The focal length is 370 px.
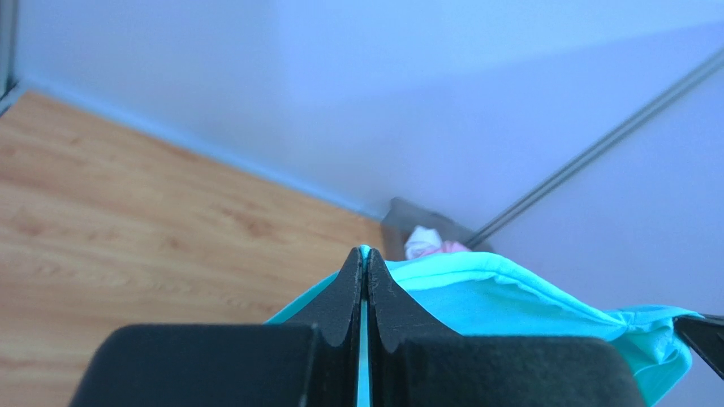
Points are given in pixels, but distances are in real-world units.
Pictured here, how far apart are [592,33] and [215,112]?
77.9cm

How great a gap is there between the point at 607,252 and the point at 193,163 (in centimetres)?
93.0

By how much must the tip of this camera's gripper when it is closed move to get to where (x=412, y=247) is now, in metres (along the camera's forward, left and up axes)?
(0.849, -0.125, -0.092)

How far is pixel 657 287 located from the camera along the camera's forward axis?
2.432 ft

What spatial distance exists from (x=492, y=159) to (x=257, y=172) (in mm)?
589

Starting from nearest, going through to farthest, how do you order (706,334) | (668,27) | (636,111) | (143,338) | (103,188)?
(143,338) < (706,334) < (103,188) < (668,27) < (636,111)

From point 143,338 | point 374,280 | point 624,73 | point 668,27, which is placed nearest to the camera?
point 143,338

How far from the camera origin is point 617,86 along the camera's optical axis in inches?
32.56

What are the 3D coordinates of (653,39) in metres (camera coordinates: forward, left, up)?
(0.753, -0.595, 0.348)

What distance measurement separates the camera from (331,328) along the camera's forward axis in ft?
0.234

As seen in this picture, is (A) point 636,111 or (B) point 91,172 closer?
(B) point 91,172

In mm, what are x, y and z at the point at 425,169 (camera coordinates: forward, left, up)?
(947, -150, 96)

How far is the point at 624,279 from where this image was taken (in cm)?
79.4

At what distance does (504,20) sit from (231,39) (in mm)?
510

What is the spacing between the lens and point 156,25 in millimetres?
620

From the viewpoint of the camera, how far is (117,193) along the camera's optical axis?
610mm

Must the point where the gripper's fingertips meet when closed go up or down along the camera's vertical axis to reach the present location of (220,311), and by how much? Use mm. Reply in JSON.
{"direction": "down", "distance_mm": 152}

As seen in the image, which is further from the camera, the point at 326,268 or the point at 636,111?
the point at 636,111

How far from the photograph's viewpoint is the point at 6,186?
51.7 centimetres

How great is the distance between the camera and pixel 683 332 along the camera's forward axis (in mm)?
335

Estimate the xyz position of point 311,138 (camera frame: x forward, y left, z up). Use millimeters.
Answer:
(834, 125, 155)

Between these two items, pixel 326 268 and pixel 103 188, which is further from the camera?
pixel 326 268

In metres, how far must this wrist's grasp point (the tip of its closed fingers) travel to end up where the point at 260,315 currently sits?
0.545

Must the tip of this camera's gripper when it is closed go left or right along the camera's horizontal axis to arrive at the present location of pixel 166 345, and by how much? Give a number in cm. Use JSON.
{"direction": "left", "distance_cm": 1.7}

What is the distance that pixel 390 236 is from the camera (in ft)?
3.257

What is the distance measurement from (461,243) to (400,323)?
111.4 cm

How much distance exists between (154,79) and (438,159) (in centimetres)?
64.2
